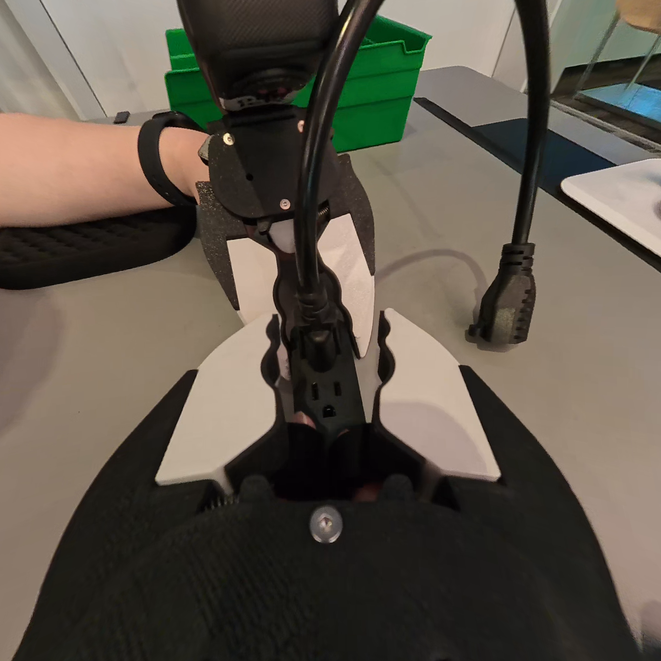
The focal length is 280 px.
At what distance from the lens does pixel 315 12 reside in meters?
0.078

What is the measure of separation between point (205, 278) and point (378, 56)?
299mm

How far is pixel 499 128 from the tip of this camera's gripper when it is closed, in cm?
45.7

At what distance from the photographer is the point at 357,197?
6.58 inches

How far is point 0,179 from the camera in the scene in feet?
0.770

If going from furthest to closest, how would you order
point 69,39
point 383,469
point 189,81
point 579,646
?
1. point 69,39
2. point 189,81
3. point 383,469
4. point 579,646

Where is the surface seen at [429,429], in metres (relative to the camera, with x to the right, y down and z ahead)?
(0.026, 0.026, 0.072)

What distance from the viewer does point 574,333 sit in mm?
202

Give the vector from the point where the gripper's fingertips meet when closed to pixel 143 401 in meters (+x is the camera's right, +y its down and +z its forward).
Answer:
(-0.123, 0.053, 0.038)

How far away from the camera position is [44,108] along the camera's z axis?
1.792 m

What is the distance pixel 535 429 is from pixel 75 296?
36.2cm

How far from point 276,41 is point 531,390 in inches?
8.41

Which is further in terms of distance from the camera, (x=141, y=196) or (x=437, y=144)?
(x=437, y=144)

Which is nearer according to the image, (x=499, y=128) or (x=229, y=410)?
(x=229, y=410)

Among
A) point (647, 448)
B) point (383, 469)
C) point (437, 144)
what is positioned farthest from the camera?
point (437, 144)

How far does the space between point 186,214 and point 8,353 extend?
7.17 inches

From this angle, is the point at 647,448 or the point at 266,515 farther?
the point at 647,448

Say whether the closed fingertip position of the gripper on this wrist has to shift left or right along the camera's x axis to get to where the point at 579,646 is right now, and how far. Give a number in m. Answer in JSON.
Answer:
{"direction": "right", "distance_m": 0.035}

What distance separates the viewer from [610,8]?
7.413 feet

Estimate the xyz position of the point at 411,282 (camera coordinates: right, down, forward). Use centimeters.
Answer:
(6.9, -4.1, 23.7)

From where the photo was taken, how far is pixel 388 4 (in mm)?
2057

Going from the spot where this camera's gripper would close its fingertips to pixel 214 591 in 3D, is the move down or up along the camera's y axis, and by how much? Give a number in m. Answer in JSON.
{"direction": "down", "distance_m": 0.046}

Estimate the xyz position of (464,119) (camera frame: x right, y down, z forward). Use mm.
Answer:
(204, -321, 423)

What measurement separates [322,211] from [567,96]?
3.739 m

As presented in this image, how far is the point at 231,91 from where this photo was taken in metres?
0.103

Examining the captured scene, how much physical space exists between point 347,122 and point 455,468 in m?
0.402

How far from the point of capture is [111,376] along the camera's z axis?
195mm
